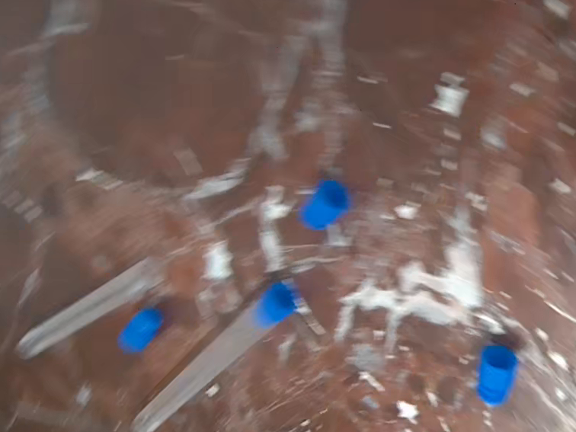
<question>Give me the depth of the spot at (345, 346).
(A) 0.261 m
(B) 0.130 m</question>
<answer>A</answer>
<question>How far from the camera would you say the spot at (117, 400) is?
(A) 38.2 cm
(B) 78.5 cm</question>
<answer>A</answer>
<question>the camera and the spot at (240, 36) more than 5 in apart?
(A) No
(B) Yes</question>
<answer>B</answer>
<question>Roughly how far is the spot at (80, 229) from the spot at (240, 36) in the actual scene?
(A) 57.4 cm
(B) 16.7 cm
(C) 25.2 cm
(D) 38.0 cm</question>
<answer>B</answer>
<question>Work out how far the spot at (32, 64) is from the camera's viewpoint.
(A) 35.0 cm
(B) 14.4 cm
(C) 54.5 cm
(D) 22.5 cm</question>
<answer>A</answer>
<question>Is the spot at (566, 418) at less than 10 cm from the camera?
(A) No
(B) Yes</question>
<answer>A</answer>
